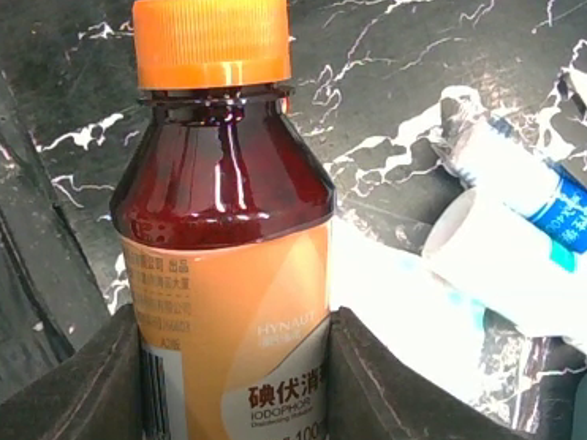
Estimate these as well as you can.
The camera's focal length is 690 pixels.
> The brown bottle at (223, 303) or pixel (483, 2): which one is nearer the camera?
brown bottle at (223, 303)
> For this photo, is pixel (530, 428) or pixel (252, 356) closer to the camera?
pixel (252, 356)
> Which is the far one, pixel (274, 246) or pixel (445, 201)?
pixel (445, 201)
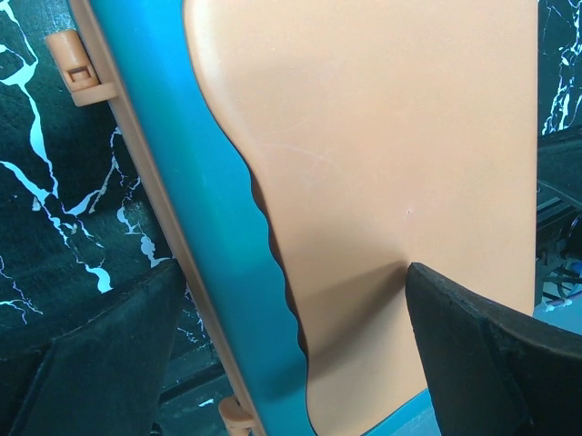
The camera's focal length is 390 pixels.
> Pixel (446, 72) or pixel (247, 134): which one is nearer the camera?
pixel (247, 134)
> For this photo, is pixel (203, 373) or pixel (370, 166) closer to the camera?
pixel (370, 166)
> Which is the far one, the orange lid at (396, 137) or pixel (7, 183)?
pixel (7, 183)
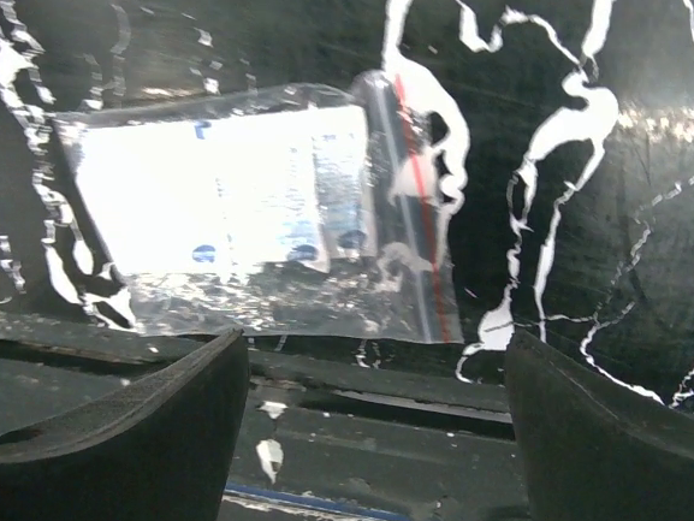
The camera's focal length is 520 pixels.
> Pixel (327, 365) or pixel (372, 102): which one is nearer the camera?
pixel (372, 102)
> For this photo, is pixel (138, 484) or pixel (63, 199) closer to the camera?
pixel (138, 484)
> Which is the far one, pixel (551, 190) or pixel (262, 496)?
pixel (262, 496)
